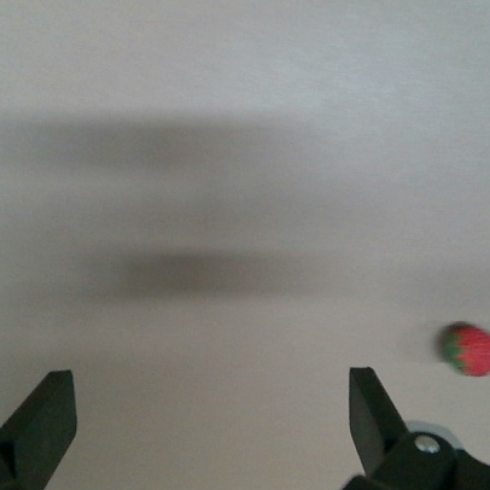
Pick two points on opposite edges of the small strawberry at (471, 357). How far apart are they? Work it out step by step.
Actual size ≈ 3.2 cm
Edge pixels: (462, 373), (487, 331)
Apparent size = √((487 - 462)² + (373 - 331)²) = 49 px
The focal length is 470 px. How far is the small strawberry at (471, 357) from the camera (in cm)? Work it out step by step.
Distance from the camera = focal length · actual size / apparent size = 470 · 3.2 / 49 = 30.7 cm
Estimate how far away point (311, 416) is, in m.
0.331
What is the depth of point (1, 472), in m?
0.096
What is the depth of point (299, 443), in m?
0.334
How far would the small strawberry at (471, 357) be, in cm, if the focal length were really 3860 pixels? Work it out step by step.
Distance from the camera = focal length · actual size / apparent size = 3860 · 3.2 / 49 = 252.1 cm
